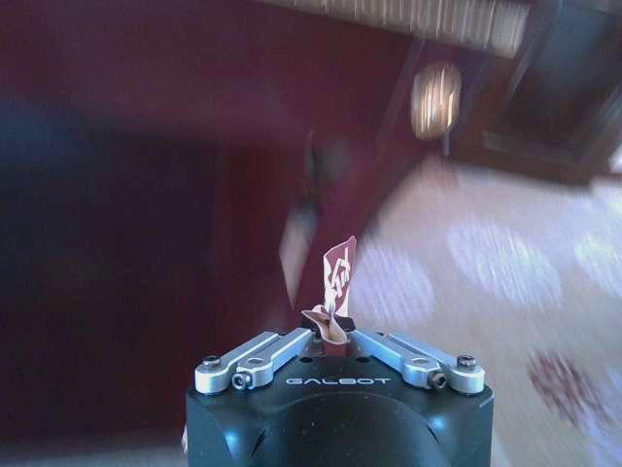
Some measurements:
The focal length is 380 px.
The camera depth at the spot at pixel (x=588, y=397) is 103.0 cm.
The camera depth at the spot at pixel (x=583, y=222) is 180.0 cm.
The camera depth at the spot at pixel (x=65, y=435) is 62.4 cm.
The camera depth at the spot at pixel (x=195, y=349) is 81.0 cm.
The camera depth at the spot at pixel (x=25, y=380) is 63.6 cm.
